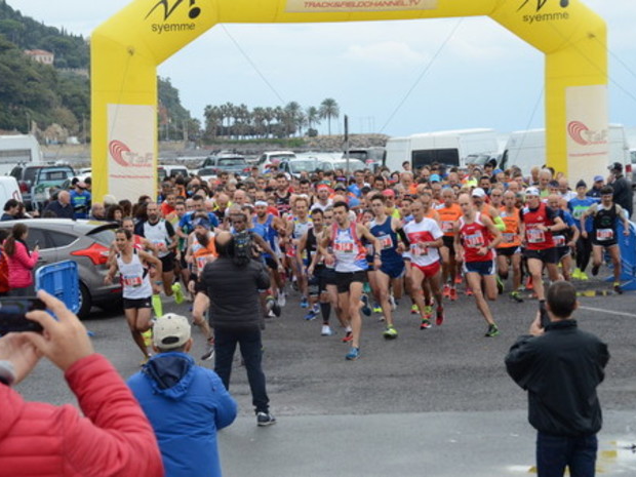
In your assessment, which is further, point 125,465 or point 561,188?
point 561,188

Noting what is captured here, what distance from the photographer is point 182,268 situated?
16.4 meters

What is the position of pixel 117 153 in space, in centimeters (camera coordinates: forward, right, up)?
(1958, -382, 162)

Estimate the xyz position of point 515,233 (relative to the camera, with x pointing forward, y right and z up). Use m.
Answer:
(16.17, 3.10, 0.08)

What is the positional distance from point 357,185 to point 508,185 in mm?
4196

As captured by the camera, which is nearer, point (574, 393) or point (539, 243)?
point (574, 393)

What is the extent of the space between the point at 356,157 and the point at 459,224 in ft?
119

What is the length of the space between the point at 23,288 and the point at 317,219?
12.7ft

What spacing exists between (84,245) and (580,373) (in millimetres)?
10689

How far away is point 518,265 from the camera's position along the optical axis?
1592 centimetres

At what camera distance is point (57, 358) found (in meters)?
2.43

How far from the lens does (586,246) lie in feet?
56.9

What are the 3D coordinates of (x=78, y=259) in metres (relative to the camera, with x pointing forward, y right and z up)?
(14.82, -3.45, -0.30)

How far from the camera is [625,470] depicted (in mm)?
7299

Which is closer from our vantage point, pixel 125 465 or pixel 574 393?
pixel 125 465

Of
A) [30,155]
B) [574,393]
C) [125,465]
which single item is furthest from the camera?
[30,155]

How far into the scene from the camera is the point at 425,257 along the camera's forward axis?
43.9ft

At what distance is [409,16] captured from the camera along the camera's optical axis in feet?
67.7

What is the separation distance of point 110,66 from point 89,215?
2978mm

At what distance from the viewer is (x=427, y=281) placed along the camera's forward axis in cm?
1370

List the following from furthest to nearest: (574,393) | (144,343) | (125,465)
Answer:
(144,343)
(574,393)
(125,465)

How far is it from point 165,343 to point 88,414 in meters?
3.01

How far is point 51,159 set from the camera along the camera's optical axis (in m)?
77.5
